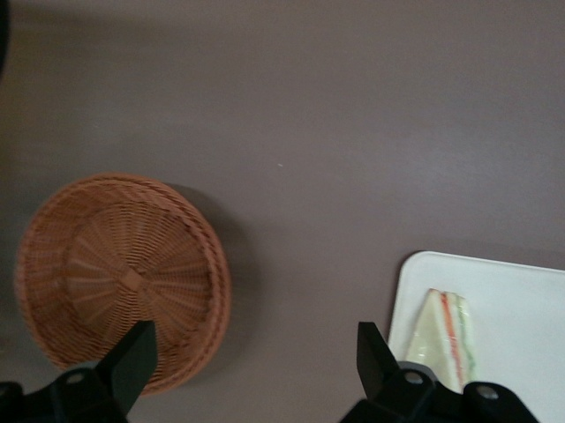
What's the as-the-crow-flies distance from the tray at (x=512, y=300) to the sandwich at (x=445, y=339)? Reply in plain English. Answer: A string stretched from the tray at (x=512, y=300) to the sandwich at (x=445, y=339) would measure 100 millimeters.
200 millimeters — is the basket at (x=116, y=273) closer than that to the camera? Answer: No.
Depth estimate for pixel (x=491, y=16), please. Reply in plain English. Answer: From the lens, pixel (x=491, y=16) is about 410 millimeters away.
